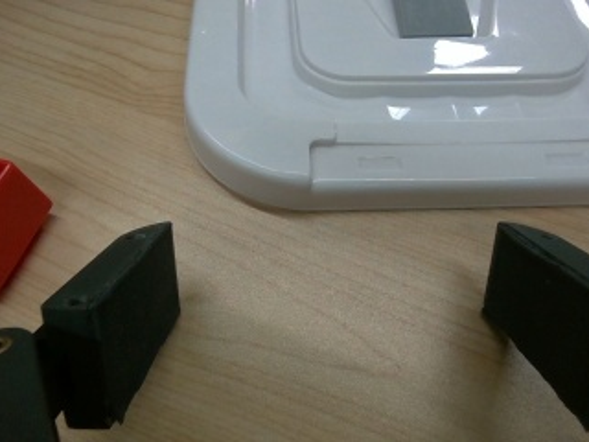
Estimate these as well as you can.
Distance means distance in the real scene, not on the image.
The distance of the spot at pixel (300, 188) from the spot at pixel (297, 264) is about 0.8 inches.
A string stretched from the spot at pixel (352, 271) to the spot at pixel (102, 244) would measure 2.7 inches.
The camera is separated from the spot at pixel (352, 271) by 4.1 inches.
